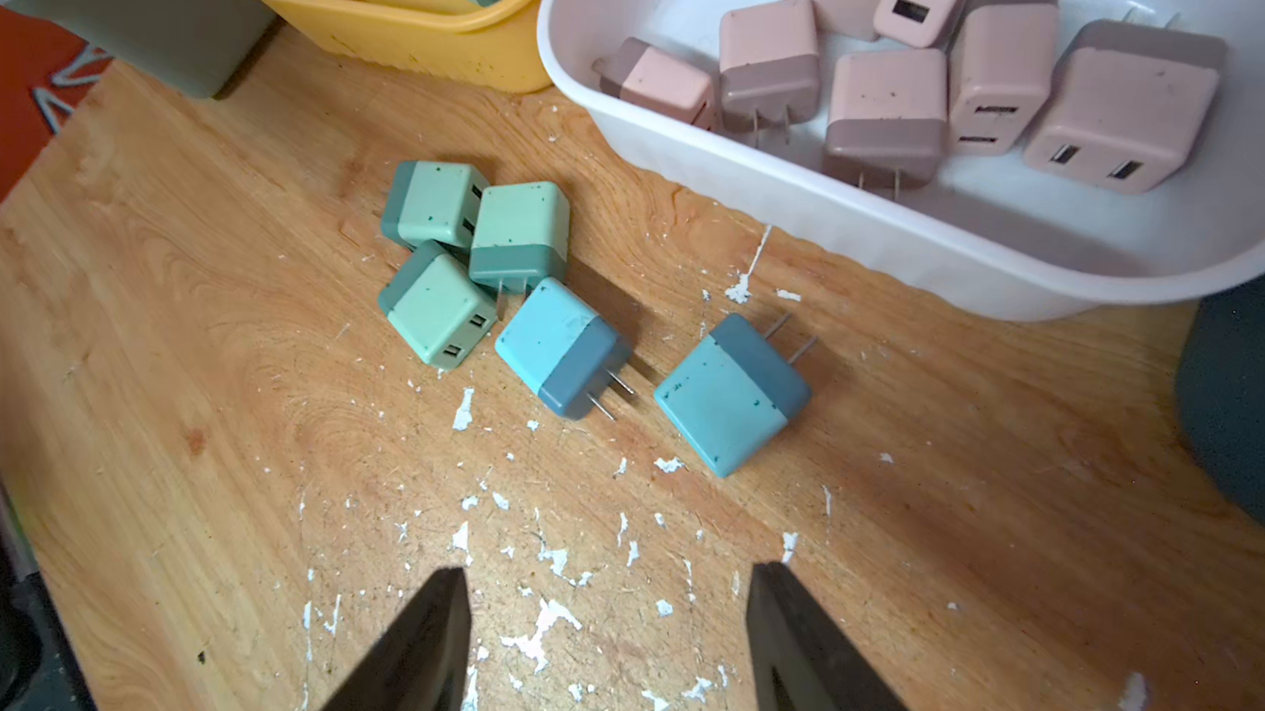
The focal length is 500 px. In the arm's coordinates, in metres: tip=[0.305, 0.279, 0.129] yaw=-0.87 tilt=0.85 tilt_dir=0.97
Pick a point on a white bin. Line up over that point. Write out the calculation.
White bin: pixel (972, 239)
Where the gripper would land: (691, 544)
Gap right in the picture ≈ 0.091 m
Gap up in the picture ≈ 0.080 m
Picture right, in the arm's axes = (cos(yaw), sin(yaw)) = (cos(-0.87), sin(-0.87)) = (0.645, -0.764)
Picture up, in the arm's axes = (-sin(yaw), cos(yaw)) = (0.764, 0.645)
Move = gap right · picture right + gap up · picture up = 0.091 · (0.645, -0.764) + 0.080 · (0.764, 0.645) = (0.120, -0.018) m
Target = tip + move = (0.305, 0.279) + (0.120, -0.018) = (0.425, 0.261) m
Distance to move = √(0.120² + (-0.018)²) = 0.121 m
Lined up before the move (within 0.02 m)? 0.121 ≥ 0.02, so no
